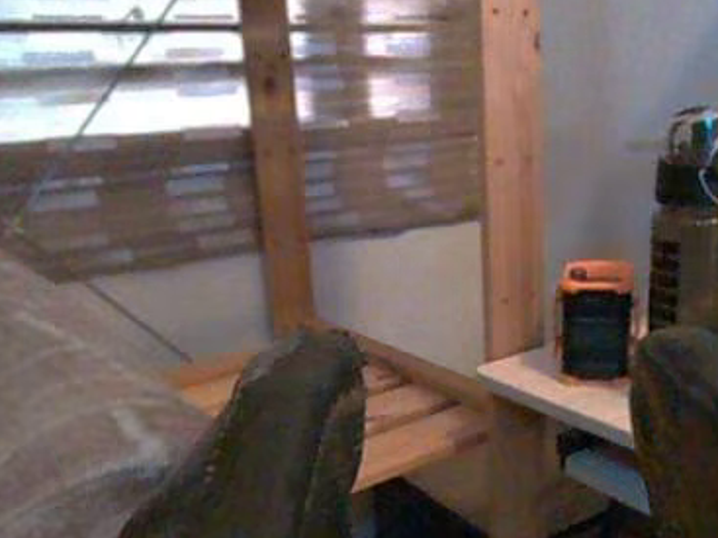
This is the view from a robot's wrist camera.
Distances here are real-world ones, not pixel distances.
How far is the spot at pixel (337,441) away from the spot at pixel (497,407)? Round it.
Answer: 60 cm
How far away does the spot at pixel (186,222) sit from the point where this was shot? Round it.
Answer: 96 cm
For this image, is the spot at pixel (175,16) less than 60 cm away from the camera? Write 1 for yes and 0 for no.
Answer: 0
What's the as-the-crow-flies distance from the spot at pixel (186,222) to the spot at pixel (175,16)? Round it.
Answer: 23 cm
